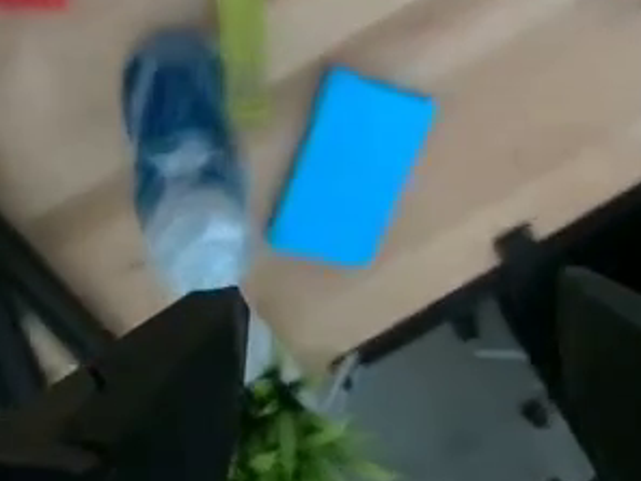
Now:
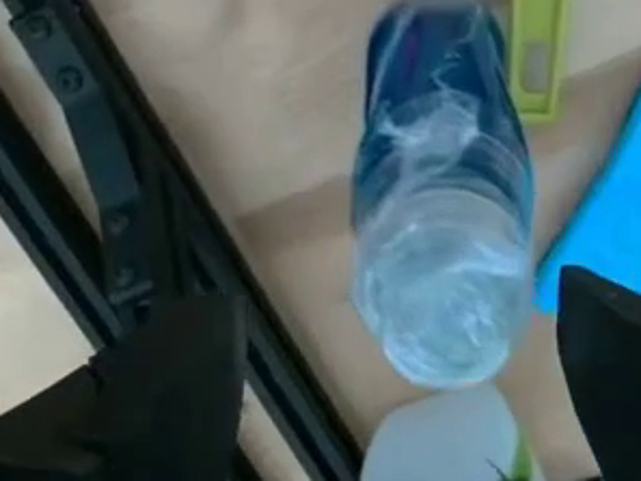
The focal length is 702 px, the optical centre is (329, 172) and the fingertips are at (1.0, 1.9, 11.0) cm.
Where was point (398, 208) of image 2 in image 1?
[168, 210]
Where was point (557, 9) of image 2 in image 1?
[255, 38]
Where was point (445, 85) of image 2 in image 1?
[186, 122]
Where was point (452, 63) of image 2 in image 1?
[184, 104]
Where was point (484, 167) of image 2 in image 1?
[214, 173]
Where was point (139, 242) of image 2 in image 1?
out of view
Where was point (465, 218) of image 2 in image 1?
[206, 207]
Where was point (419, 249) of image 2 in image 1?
[182, 231]
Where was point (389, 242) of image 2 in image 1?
[165, 231]
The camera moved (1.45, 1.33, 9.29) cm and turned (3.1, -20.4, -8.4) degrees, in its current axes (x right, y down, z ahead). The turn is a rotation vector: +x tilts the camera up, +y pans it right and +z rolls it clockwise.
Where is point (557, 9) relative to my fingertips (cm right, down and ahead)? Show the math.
Same point in image 1: (255, 38)
Lens distortion: small
With the camera's turn undone = (255, 38) rotated by (-3.1, 20.4, 8.4) degrees = (526, 83)
Disparity in y = 83 - 9 = 74 px
Pixels from centre = 83 - 172 = -89 px
Depth = (focal length * move down - pixels from centre * move ahead) / disparity = (702 * 1.33 - (-89) * 9.29) / 74 = (933.66 - (-826.81)) / 74 = 1760.47 / 74 = 23.8 cm
Right of the camera = (x - centre x) * depth / focal length = (557 - 329) * 23.8 / 702 = 7.7 cm
Down from the camera = (y - centre y) * depth / focal length = (9 - 172) * 23.8 / 702 = -5.5 cm
From the fingertips = (right, down, depth) - fingertips = (7.7, -5.5, 23.8) - (1.0, 1.9, 11.0) = (6.7, -7.4, 12.8) cm
Is that point where the fingertips would close? no
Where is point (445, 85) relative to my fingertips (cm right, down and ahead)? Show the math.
Same point in image 1: (186, 122)
Lens distortion: small
With the camera's turn undone = (186, 122) rotated by (-3.1, 20.4, 8.4) degrees = (444, 159)
Disparity in y = 159 - 85 = 74 px
Pixels from centre = 159 - 172 = -13 px
Depth = (focal length * move down - pixels from centre * move ahead) / disparity = (702 * 1.33 - (-13) * 9.29) / 74 = (933.66 - (-120.77)) / 74 = 1054.43 / 74 = 14.2 cm
Right of the camera = (x - centre x) * depth / focal length = (445 - 329) * 14.2 / 702 = 2.3 cm
Down from the camera = (y - centre y) * depth / focal length = (85 - 172) * 14.2 / 702 = -1.8 cm
From the fingertips = (right, down, depth) - fingertips = (2.3, -1.8, 14.2) - (1.0, 1.9, 11.0) = (1.3, -3.7, 3.2) cm
Is that point where the fingertips would close? no
